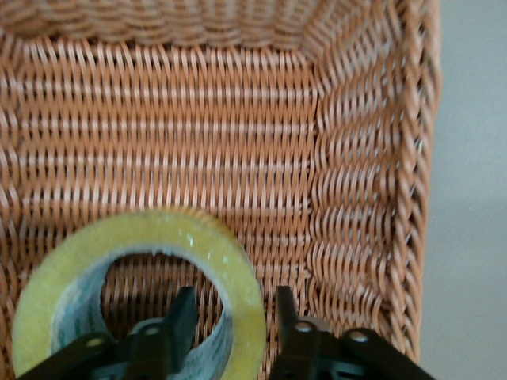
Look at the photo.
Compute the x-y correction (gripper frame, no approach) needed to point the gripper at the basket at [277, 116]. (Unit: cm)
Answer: right by 2.4 centimeters; up by 10.1 centimeters
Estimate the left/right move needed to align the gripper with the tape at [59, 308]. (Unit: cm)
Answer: left by 7.6 centimeters
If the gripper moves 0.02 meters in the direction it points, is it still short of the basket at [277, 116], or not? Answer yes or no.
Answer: yes
